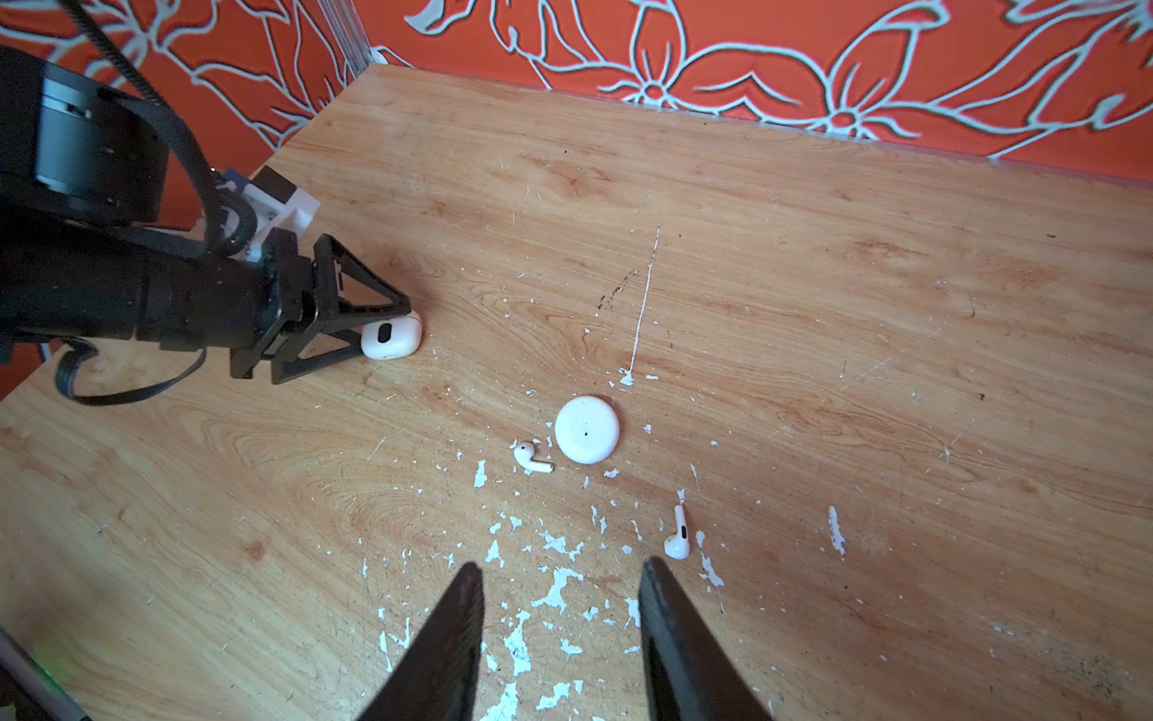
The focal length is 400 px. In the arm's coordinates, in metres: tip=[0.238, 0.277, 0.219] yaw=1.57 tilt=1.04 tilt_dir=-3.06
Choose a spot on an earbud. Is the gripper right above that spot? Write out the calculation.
Earbud: at (678, 547)
Spot straight below the gripper: (601, 608)
Offset right in the picture ~ 0.054 m
Offset up in the picture ~ 0.032 m
Picture right, in the arm's axes = (cos(yaw), sin(yaw)) = (cos(1.57), sin(1.57)) = (0.001, 1.000)
Picture up, in the arm's axes = (-sin(yaw), cos(yaw)) = (-1.000, 0.001)
Move = offset right * picture right + offset up * picture up = 0.054 * (0.001, 1.000) + 0.032 * (-1.000, 0.001) = (-0.032, 0.054) m
New position = tip + move = (0.238, 0.277) + (-0.032, 0.054) = (0.206, 0.331) m
Distance to move = sqrt((-0.032)**2 + 0.054**2) = 0.063 m
Lined up (within 0.02 m)? 0.063 >= 0.02, so no
